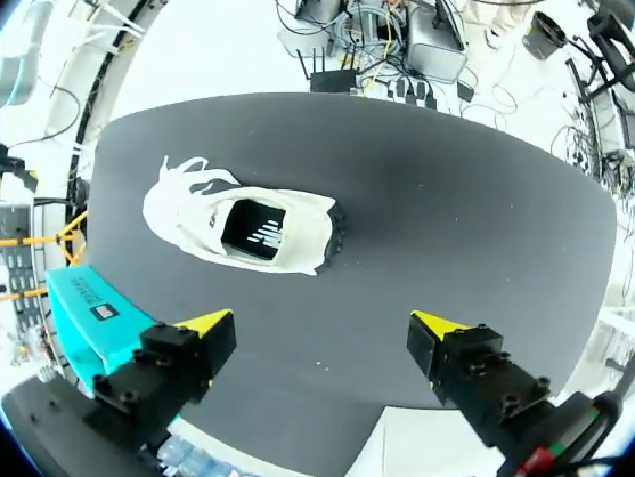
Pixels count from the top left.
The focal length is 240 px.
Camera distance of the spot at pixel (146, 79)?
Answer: The spot at pixel (146, 79) sits about 128.6 centimeters away.
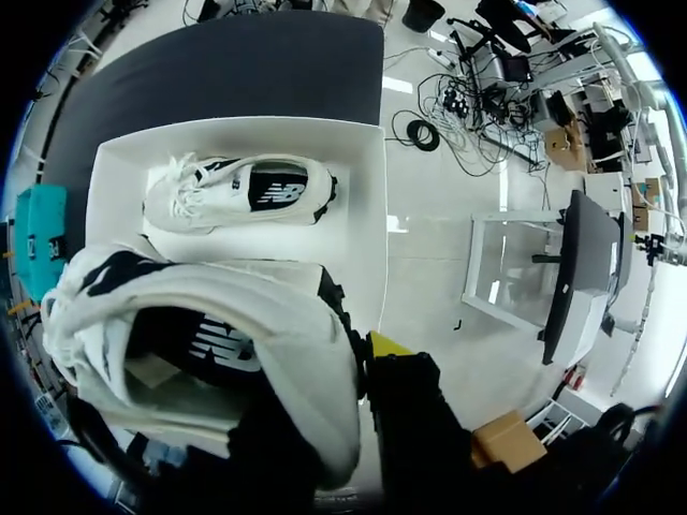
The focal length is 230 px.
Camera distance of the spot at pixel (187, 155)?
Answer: The spot at pixel (187, 155) sits about 21.8 centimeters away.
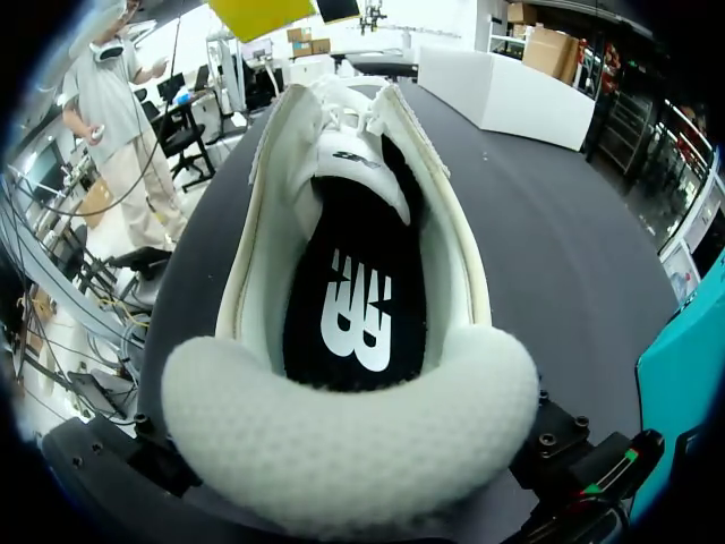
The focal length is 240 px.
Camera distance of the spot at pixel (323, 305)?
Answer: The spot at pixel (323, 305) sits about 10.1 centimeters away.
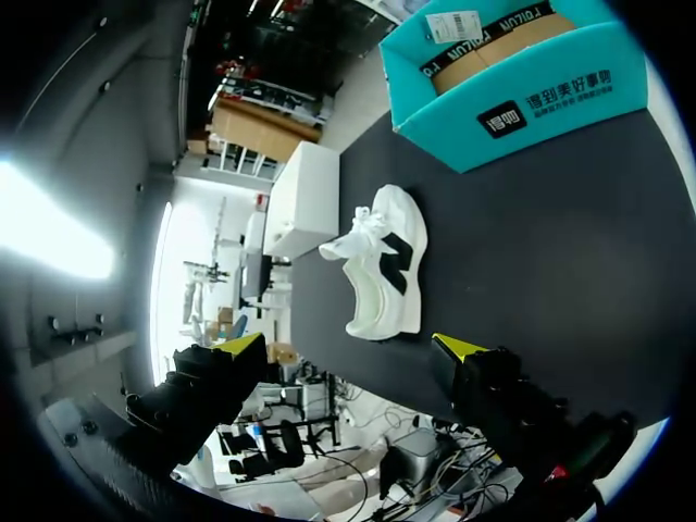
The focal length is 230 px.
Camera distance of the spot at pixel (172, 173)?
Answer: The spot at pixel (172, 173) sits about 375.0 centimeters away.
